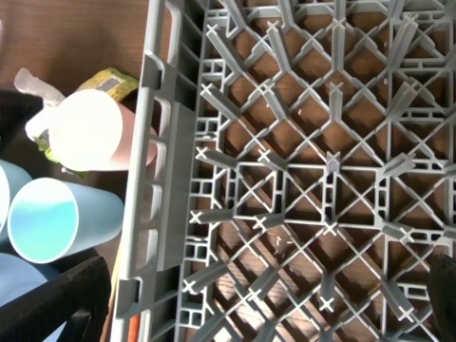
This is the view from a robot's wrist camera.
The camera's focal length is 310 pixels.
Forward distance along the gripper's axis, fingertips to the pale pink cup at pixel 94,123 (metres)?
Ignoring sideways offset, the pale pink cup at pixel 94,123 is ahead of the fingertips along the gripper's axis by 0.202 metres.
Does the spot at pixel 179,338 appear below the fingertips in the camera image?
Yes.
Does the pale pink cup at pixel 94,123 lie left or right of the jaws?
The side of the gripper that the pale pink cup at pixel 94,123 is on is the left.
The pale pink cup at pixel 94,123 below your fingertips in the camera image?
No.
